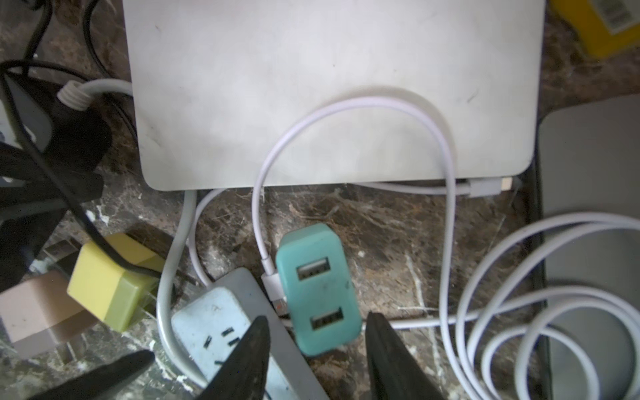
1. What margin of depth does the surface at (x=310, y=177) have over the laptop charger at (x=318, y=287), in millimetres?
Approx. 24 millimetres
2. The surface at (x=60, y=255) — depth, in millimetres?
Approx. 165 millimetres
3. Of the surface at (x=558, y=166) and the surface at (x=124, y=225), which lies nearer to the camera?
The surface at (x=558, y=166)
